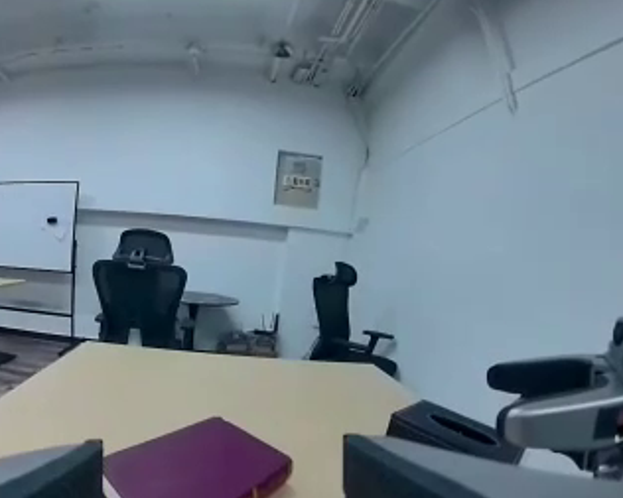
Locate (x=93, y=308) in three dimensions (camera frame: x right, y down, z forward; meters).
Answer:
(-2.143, 0.548, 2.381)

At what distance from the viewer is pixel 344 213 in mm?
3141

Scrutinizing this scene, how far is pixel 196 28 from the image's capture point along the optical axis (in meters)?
2.33

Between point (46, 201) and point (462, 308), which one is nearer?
point (462, 308)

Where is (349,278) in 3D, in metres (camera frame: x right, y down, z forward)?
(0.288, 0.215, 2.255)

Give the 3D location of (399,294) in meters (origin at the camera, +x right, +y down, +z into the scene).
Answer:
(0.698, 0.343, 2.384)

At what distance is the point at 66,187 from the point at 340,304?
268.3 centimetres

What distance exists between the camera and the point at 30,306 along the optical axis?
211.8 cm

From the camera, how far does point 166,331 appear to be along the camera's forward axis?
143.7 centimetres

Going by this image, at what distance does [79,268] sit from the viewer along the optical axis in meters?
2.37

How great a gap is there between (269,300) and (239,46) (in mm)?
2462

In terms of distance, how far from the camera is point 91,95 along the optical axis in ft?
7.91

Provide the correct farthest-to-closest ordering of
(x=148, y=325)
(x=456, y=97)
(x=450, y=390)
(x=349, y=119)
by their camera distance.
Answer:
(x=349, y=119) → (x=456, y=97) → (x=450, y=390) → (x=148, y=325)

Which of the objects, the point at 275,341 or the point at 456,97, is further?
the point at 275,341

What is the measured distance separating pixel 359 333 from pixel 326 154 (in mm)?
1810

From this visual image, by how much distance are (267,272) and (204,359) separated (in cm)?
218.1

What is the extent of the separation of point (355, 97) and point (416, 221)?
1699mm

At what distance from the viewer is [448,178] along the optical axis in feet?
6.64

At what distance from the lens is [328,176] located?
3.10 metres

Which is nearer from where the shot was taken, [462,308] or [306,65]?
[462,308]

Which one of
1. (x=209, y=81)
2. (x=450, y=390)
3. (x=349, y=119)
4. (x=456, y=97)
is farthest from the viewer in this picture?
(x=349, y=119)

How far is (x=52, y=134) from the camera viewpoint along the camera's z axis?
2271 millimetres

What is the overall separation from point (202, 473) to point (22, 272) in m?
3.34
